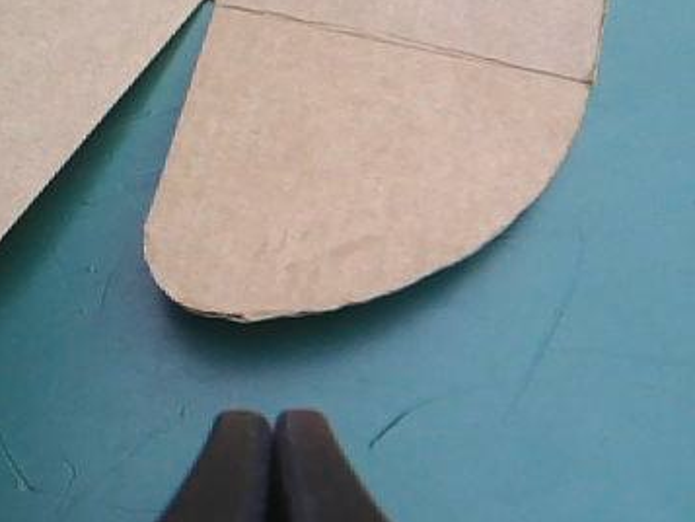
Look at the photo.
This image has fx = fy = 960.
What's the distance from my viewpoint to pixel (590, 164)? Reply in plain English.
Along the camera's viewing axis, pixel (590, 164) is 23.7 cm out.
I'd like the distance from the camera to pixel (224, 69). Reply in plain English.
The distance from the camera to pixel (224, 69) is 23.4 cm.
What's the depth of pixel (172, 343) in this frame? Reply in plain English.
From where the picture was taken, pixel (172, 343) is about 21.6 cm away.
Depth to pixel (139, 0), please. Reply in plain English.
Relative to the camera, pixel (139, 0) sits at a depth of 23.7 cm.
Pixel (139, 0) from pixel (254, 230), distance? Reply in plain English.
The real-world distance between pixel (139, 0) and pixel (254, 230) is approximately 7.0 cm.
